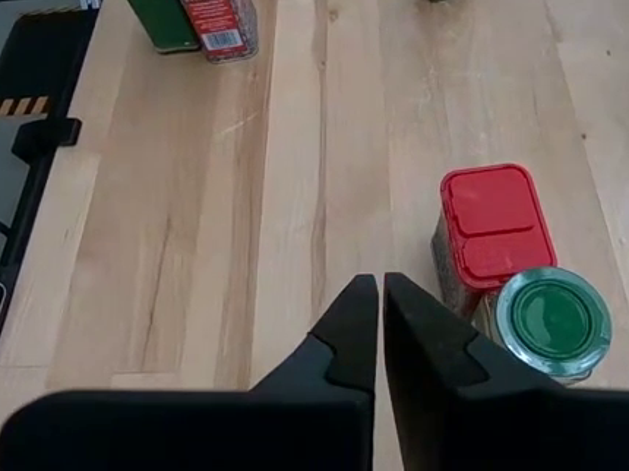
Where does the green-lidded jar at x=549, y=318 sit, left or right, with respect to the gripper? right
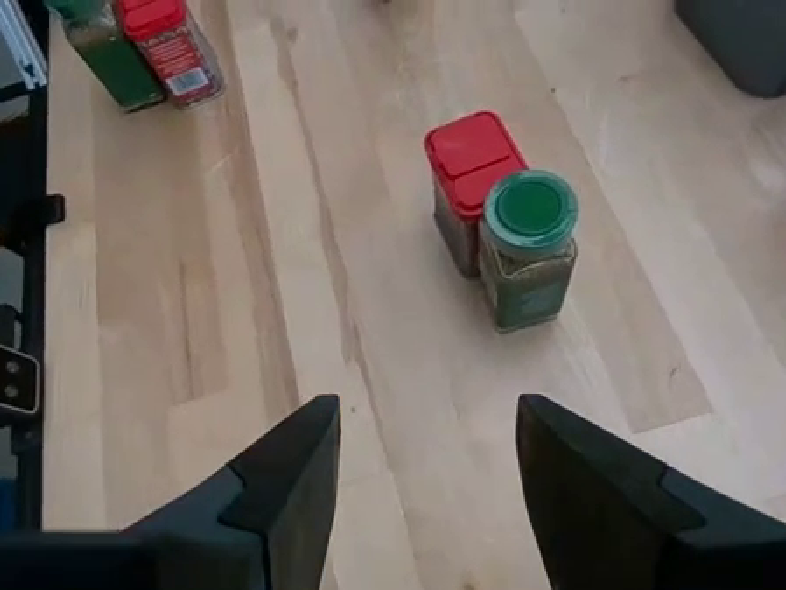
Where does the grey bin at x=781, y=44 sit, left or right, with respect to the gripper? right
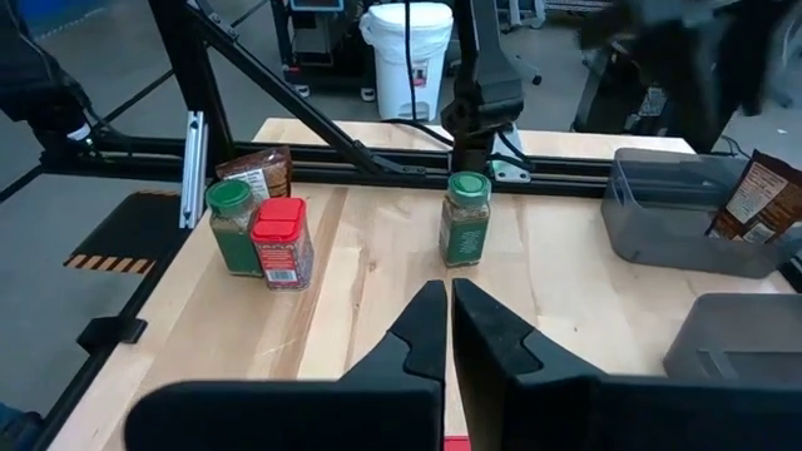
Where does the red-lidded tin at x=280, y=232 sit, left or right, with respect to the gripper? left
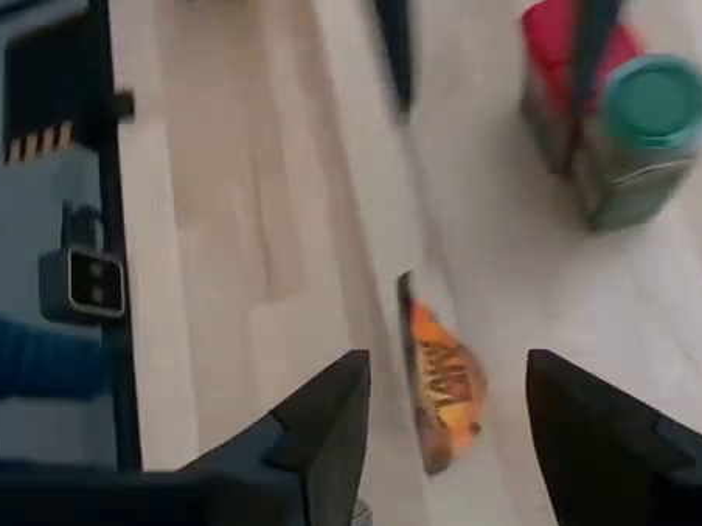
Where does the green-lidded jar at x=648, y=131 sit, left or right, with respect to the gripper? right
